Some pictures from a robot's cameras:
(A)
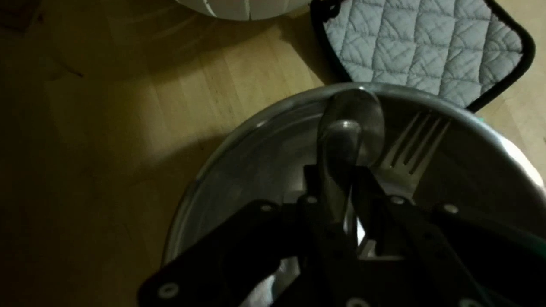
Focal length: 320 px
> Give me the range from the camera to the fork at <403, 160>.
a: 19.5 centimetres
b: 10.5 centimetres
a: 19.5 centimetres
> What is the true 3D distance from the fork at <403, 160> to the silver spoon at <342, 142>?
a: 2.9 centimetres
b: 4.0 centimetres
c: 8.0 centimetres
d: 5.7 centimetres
d: 5.7 centimetres
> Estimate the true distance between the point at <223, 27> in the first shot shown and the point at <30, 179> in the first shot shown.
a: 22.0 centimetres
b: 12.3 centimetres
a: 22.0 centimetres
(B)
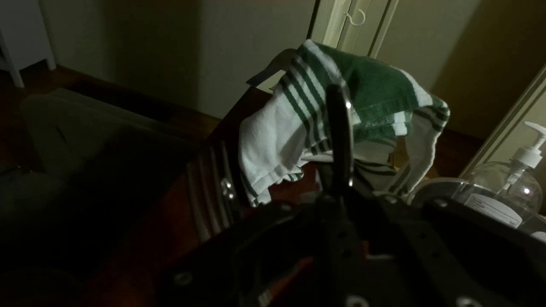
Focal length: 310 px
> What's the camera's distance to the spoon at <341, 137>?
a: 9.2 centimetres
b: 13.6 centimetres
b: 13.6 centimetres
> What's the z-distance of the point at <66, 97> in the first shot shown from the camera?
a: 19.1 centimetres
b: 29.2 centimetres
b: 29.2 centimetres
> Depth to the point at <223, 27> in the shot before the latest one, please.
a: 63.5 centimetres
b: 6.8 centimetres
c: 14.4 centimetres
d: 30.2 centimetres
d: 30.2 centimetres
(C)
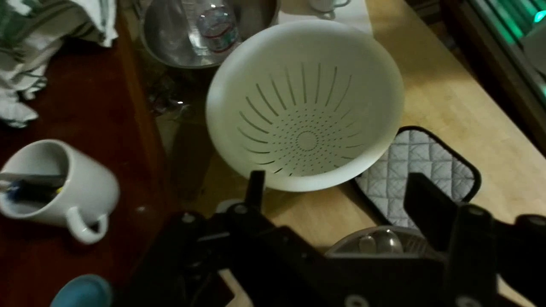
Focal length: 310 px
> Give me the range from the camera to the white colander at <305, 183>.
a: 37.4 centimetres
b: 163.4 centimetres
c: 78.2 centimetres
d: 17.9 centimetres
a: 37.4 centimetres
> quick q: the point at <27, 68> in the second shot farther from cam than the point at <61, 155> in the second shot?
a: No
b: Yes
b: Yes
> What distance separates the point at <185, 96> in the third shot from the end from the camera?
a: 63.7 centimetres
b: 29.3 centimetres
b: 29.3 centimetres
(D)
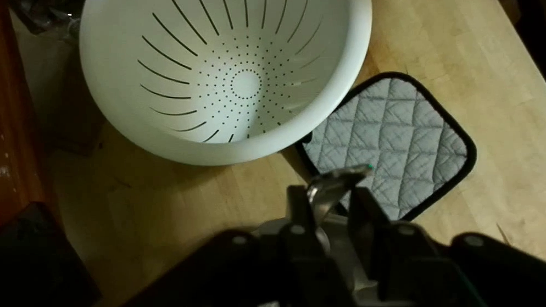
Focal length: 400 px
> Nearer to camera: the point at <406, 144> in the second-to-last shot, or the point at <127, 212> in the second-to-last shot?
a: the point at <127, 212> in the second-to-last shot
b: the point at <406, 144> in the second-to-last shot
a: the point at <127, 212> in the second-to-last shot
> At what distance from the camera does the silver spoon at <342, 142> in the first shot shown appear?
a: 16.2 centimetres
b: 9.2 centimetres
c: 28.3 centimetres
a: 16.2 centimetres
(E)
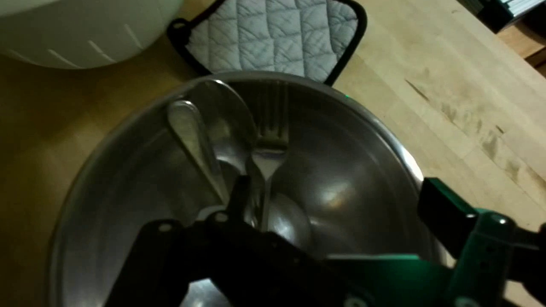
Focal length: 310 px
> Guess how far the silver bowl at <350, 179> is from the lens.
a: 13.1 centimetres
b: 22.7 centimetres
b: 22.7 centimetres
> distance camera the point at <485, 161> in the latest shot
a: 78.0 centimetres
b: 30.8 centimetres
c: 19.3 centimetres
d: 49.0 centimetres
b: 30.8 centimetres
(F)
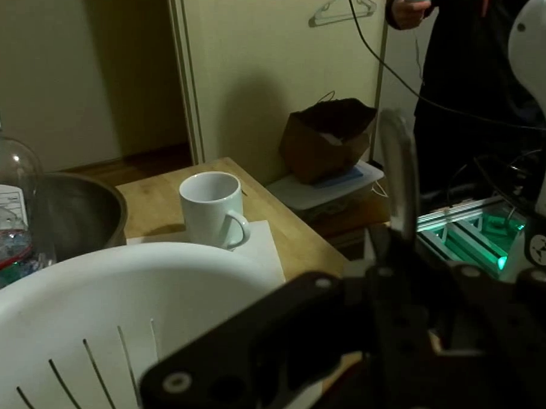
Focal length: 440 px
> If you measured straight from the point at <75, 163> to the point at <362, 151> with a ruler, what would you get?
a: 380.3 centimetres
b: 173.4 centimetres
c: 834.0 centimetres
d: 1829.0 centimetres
b: 173.4 centimetres
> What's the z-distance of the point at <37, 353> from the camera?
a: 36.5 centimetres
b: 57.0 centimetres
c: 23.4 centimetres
a: 36.5 centimetres
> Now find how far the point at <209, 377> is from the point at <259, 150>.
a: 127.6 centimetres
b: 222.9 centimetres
b: 222.9 centimetres
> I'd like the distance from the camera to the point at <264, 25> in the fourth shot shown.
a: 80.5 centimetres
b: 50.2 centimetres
b: 50.2 centimetres
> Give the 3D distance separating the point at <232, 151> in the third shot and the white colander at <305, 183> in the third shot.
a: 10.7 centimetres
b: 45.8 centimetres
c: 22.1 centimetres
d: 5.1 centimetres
a: 10.7 centimetres
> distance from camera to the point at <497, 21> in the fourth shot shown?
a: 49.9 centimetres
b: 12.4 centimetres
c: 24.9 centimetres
a: 49.9 centimetres
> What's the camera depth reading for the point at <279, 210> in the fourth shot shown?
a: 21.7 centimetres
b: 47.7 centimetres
b: 47.7 centimetres
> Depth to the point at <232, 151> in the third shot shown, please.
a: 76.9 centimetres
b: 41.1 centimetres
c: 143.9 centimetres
b: 41.1 centimetres
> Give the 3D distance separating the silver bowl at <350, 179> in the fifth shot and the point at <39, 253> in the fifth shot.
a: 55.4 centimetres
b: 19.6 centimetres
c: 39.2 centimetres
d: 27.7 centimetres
d: 27.7 centimetres
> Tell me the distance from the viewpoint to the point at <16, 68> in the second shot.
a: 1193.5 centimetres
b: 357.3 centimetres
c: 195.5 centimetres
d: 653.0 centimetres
c: 195.5 centimetres
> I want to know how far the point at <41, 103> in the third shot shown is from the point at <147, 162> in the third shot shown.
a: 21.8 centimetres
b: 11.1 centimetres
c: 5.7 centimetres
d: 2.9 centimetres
a: 21.8 centimetres
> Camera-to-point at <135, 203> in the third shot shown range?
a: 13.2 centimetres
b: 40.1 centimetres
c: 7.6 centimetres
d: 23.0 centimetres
b: 40.1 centimetres
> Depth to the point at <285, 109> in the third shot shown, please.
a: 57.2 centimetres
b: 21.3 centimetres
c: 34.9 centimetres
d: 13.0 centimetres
a: 57.2 centimetres
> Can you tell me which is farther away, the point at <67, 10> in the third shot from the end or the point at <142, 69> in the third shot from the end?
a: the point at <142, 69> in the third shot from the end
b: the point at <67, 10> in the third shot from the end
b: the point at <67, 10> in the third shot from the end
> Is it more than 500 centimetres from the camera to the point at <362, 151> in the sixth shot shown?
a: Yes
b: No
b: No
